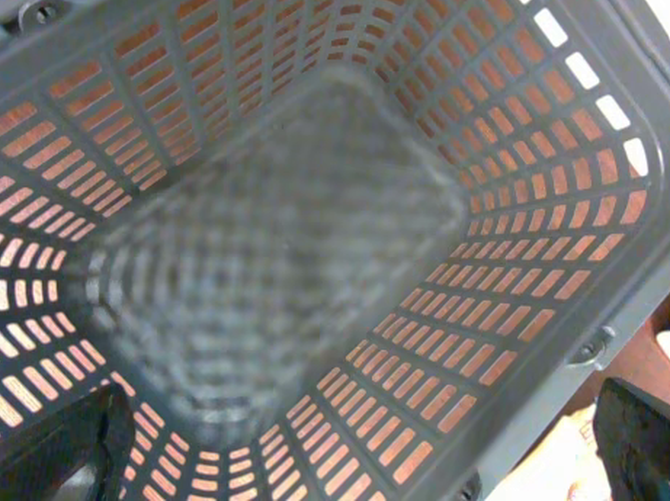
Is the grey basket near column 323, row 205 left or right of the robot hand? Answer: Left
How far ahead of your fingertips is the grey basket, counting only the way the gripper faces? (Unit: centimeters) Answer: 37 centimeters
